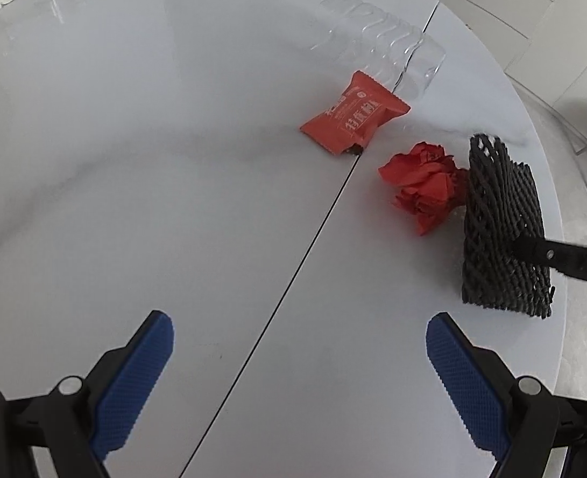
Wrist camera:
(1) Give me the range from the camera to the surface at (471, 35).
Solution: 0.358 metres
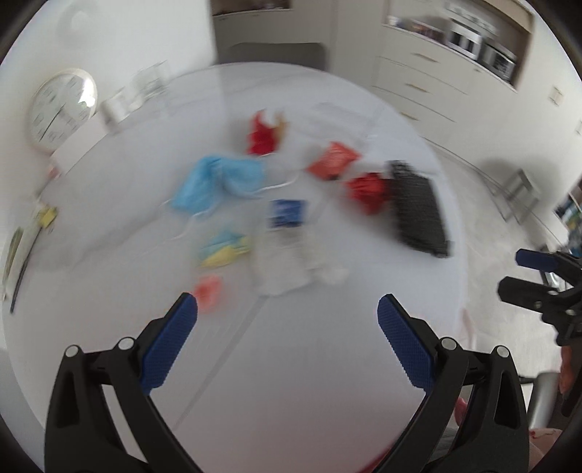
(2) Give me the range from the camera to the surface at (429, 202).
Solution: 0.266 metres
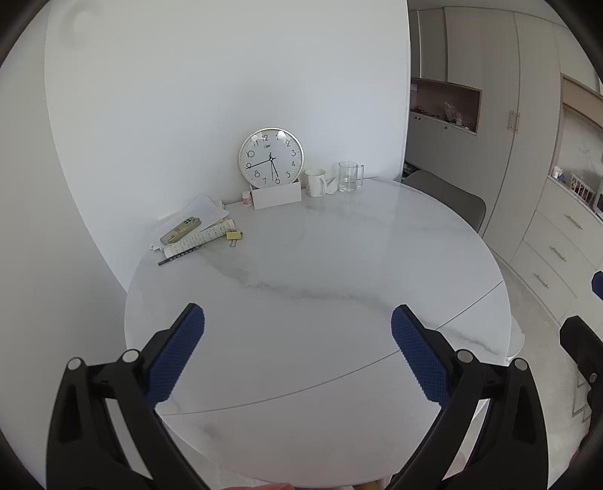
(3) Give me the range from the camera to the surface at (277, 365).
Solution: 0.423 metres
